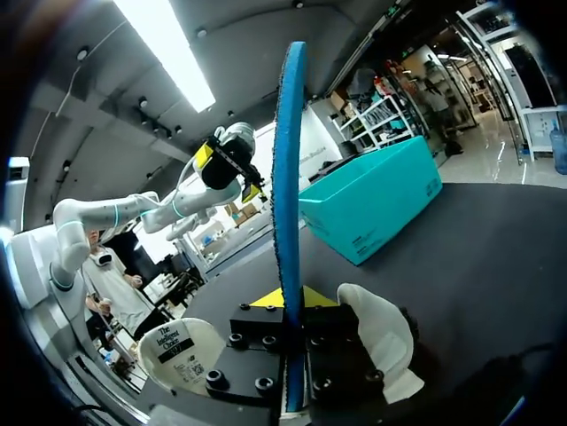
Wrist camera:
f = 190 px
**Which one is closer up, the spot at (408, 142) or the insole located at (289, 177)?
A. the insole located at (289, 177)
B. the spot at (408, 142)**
A. the insole located at (289, 177)

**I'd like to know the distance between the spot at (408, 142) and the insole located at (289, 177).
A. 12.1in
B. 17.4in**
B. 17.4in

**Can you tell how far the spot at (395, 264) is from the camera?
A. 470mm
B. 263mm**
B. 263mm

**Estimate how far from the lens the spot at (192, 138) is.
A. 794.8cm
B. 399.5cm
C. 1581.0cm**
B. 399.5cm

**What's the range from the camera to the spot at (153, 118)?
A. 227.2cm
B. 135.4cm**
A. 227.2cm

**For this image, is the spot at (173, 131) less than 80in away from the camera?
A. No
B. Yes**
A. No

